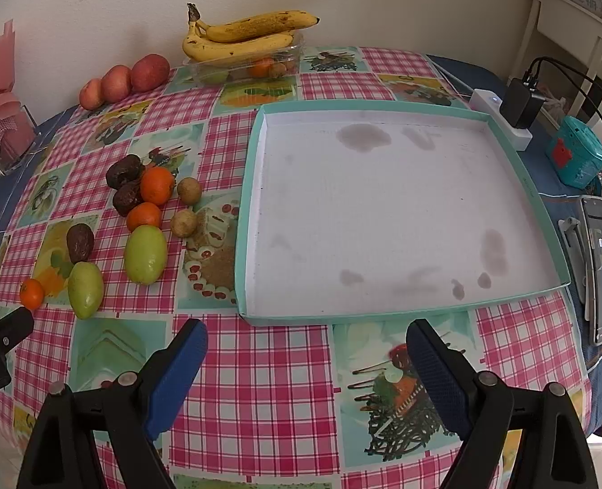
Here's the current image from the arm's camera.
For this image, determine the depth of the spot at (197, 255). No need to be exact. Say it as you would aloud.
Twenty-two centimetres.
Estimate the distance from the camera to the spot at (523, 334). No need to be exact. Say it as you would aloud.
Seventeen centimetres.
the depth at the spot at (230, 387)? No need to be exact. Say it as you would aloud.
Seventeen centimetres.
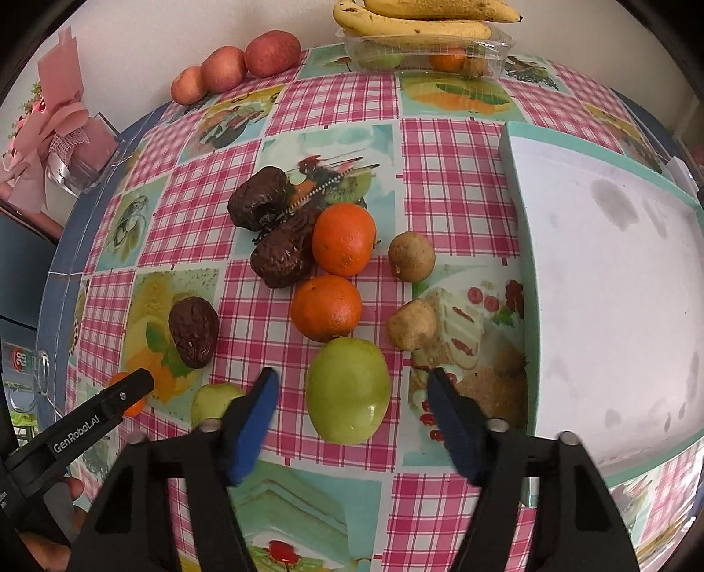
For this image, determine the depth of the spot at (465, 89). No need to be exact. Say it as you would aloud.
Eighteen centimetres.
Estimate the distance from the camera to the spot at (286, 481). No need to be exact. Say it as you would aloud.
Thirteen centimetres.
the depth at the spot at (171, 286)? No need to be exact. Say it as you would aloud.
Eighteen centimetres.
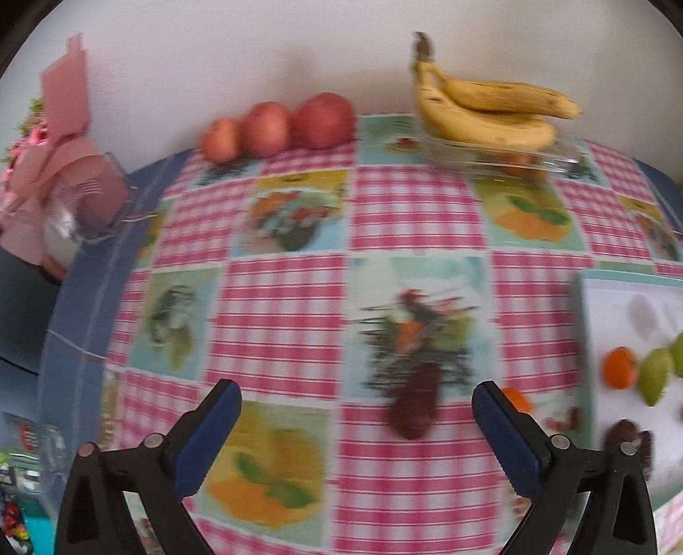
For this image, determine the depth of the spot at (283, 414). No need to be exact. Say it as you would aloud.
Nineteen centimetres.
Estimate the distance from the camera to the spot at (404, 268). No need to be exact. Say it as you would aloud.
Twenty-two centimetres.
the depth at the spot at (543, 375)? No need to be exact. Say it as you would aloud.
Sixteen centimetres.
